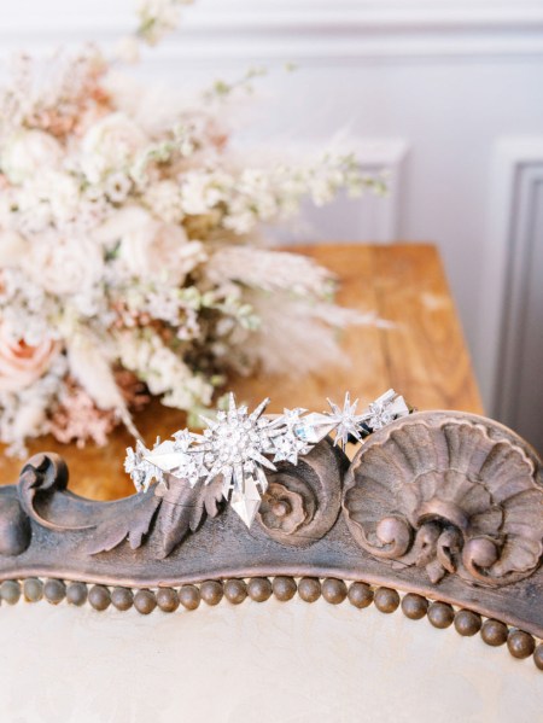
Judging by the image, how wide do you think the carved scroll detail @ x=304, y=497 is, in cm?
about 5.8 cm
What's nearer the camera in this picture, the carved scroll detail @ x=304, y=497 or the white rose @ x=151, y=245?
the carved scroll detail
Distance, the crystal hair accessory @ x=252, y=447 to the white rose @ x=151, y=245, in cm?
about 38.3 cm
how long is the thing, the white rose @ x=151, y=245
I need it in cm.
about 8.0 cm
